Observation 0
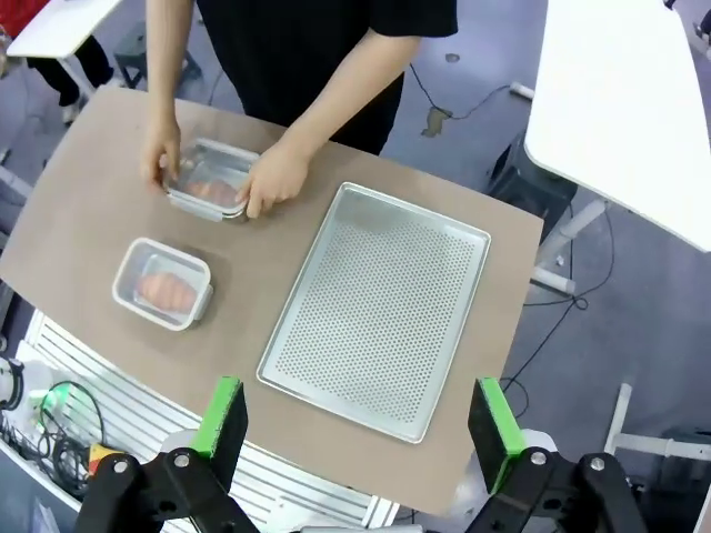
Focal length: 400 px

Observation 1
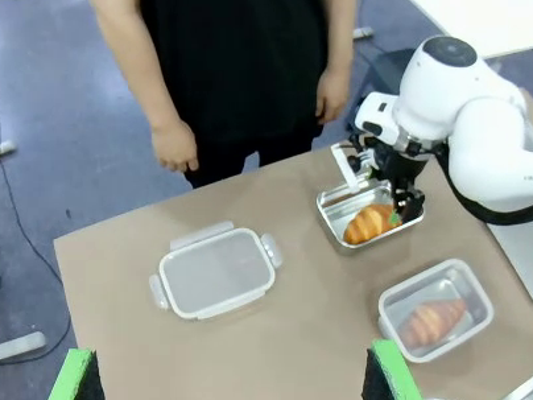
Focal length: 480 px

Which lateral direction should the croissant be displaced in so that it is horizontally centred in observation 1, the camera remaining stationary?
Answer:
Left.
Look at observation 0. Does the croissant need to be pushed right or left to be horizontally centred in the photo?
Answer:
Right.
